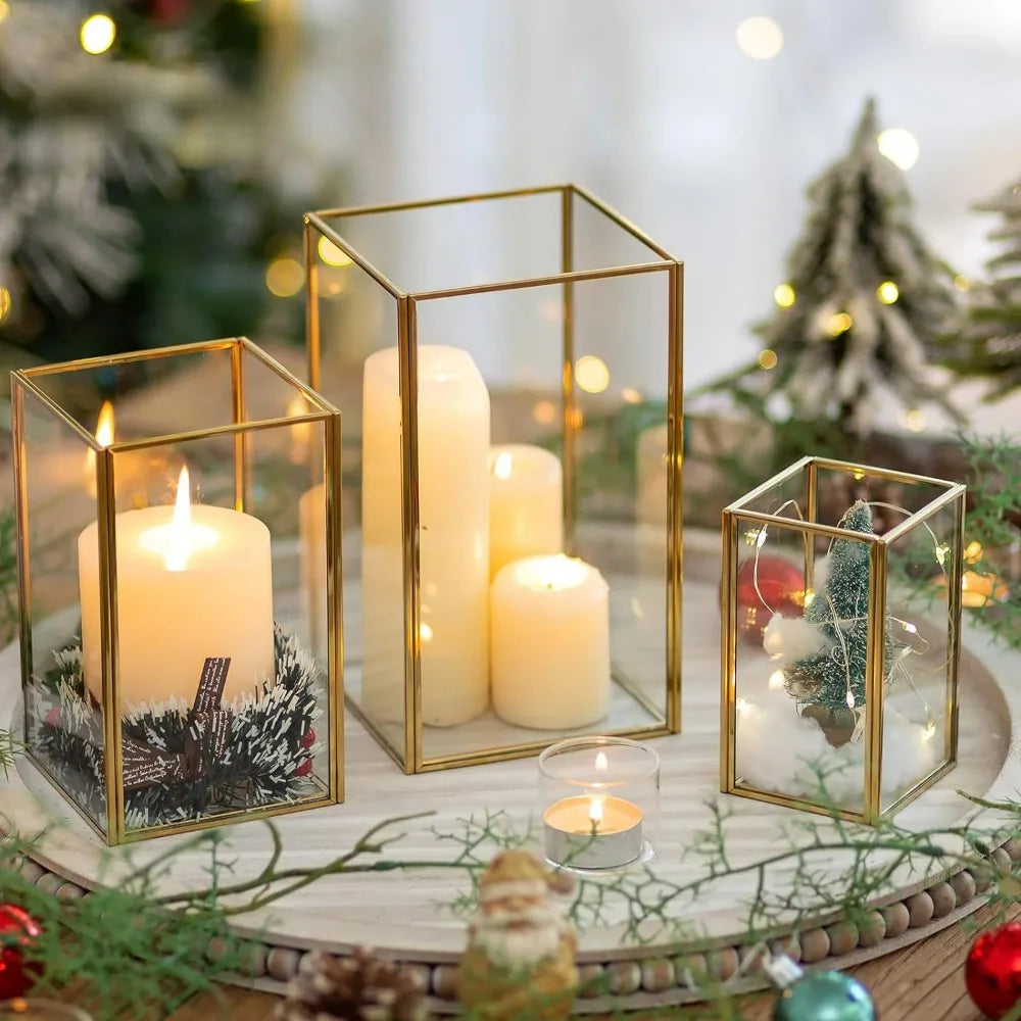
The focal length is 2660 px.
[request] the red ornament ball at (767, 594), width
[reply] The red ornament ball at (767, 594) is approximately 3.6 centimeters in width.
[request] Does the white pillar candle at (438, 535) measure wider than 7 centimeters across? True or false?
[reply] false
[request] What is the length of the pine garland at (165, 729) at its widest or tallest, whichever is longer?
[reply] The estimate for the length of the pine garland at (165, 729) is 11.2 centimeters.
[request] Report the depth value at the pine garland at (165, 729).
[reply] The distance between the lens and the pine garland at (165, 729) is 102.8 centimeters.
